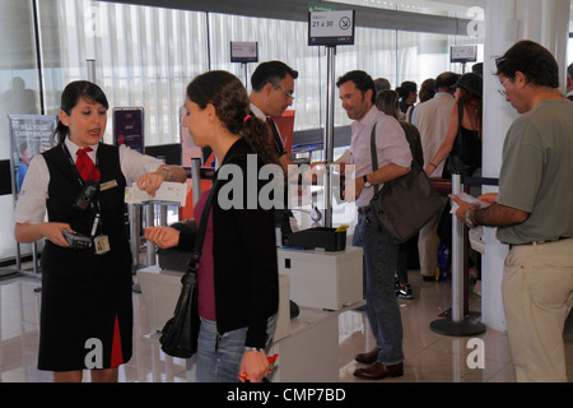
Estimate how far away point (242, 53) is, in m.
8.12
